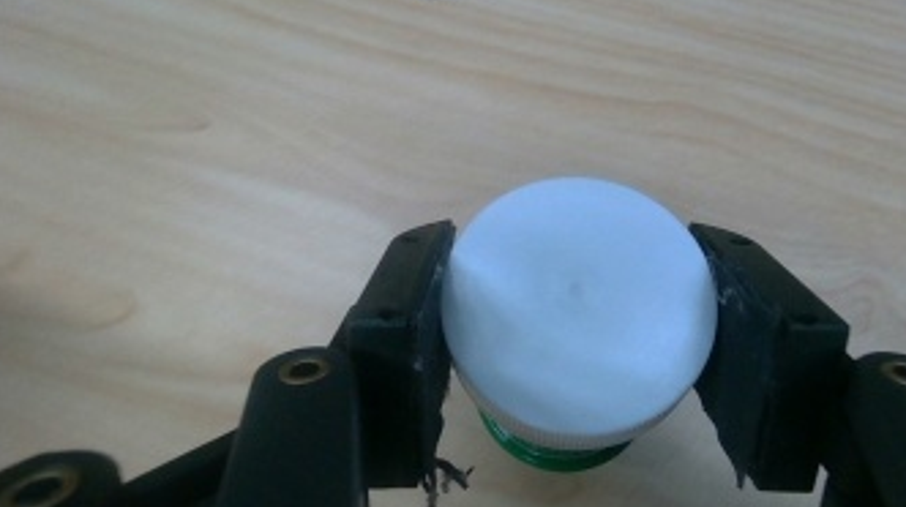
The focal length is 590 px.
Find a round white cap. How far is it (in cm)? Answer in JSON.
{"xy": [577, 284], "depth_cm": 9.0}
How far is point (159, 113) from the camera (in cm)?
19.9
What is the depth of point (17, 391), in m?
0.159
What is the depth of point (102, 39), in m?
0.215
